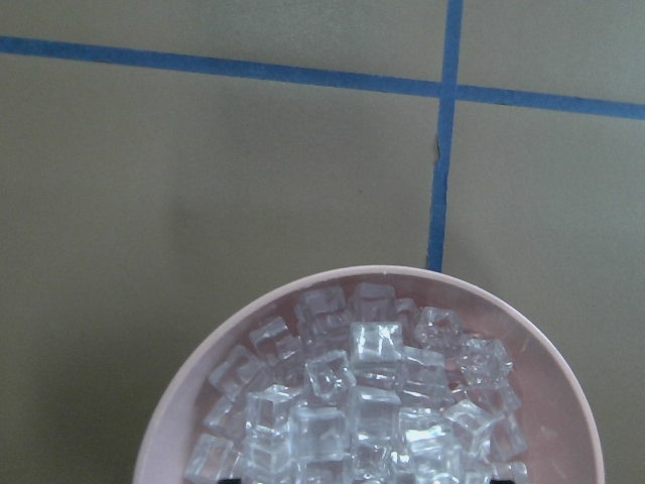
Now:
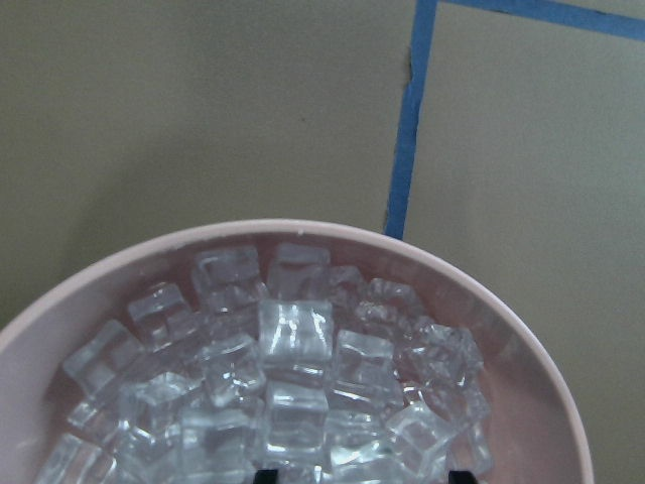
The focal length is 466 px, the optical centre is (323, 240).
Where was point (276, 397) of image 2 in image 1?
[362, 395]
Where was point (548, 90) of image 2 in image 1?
[545, 158]
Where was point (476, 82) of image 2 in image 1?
[488, 156]
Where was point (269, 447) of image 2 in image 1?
[357, 436]
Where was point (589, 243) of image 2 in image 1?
[590, 275]
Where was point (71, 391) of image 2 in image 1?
[207, 401]
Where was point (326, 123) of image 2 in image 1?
[377, 193]
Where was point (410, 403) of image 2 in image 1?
[459, 402]
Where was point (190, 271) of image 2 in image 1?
[296, 306]
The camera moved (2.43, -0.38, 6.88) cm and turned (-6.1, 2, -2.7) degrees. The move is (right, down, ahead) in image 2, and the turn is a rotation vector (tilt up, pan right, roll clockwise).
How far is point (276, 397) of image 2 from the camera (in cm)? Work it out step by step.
Match in image 1: (362, 395)
Lens distortion: small
With the camera's turn undone = (362, 395) rotated by (6.1, -2, 2.7) degrees = (339, 343)
Shift in x = 339 - 276 = 63 px
Pixels from centre = 339 - 323 = 16 px
Depth = (focal length * move right - pixels from centre * move ahead) / shift = (466 * 2.43 - 16 * 6.88) / 63 = (1132.38 - 110.08) / 63 = 1022.3 / 63 = 16.2 cm
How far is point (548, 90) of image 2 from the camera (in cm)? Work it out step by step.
Match in image 1: (545, 158)
Lens distortion: small
With the camera's turn undone = (545, 158) rotated by (6.1, -2, 2.7) degrees = (535, 118)
Shift in y = 118 - 90 = 28 px
Pixels from centre = 118 - 240 = -122 px
Depth = (focal length * move down - pixels from centre * move ahead) / shift = (466 * (-0.38) - (-122) * 6.88) / 28 = (-177.08 - (-839.36)) / 28 = 662.28 / 28 = 23.7 cm
